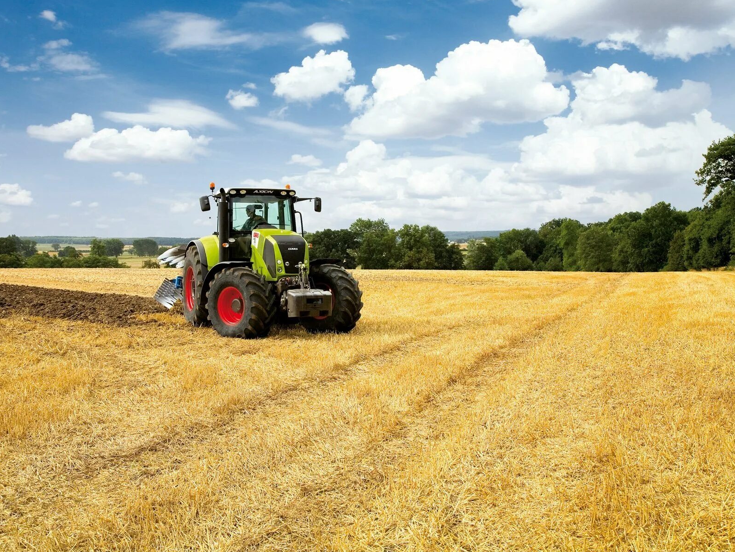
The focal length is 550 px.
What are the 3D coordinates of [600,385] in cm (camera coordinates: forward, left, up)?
(669, -281, -133)

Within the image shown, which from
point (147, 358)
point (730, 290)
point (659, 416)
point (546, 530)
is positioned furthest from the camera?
point (730, 290)

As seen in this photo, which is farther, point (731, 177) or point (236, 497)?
point (731, 177)

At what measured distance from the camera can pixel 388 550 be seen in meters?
3.22

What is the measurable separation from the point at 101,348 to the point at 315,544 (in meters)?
6.76

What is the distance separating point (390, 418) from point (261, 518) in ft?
6.52

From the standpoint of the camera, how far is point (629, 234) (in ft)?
226

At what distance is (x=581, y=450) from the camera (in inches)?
181

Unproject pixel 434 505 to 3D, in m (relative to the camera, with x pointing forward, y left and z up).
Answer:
(3.66, -0.44, -1.51)

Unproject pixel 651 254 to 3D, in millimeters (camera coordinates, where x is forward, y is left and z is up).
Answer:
(66367, -34062, 2629)

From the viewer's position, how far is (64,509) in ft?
12.2

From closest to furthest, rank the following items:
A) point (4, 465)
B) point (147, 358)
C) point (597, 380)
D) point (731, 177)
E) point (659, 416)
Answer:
point (4, 465) → point (659, 416) → point (597, 380) → point (147, 358) → point (731, 177)

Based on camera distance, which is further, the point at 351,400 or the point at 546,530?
the point at 351,400

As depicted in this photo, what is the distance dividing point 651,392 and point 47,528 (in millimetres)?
5981

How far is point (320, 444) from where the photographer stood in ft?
15.4

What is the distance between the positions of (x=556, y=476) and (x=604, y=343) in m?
5.84

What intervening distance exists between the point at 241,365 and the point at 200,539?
449cm

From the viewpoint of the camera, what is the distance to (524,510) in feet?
11.9

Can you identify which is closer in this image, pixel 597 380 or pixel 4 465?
pixel 4 465

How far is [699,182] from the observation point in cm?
3814

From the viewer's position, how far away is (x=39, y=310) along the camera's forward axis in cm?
1243

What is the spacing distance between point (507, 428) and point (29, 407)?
4.72 meters

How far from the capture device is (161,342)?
9430mm
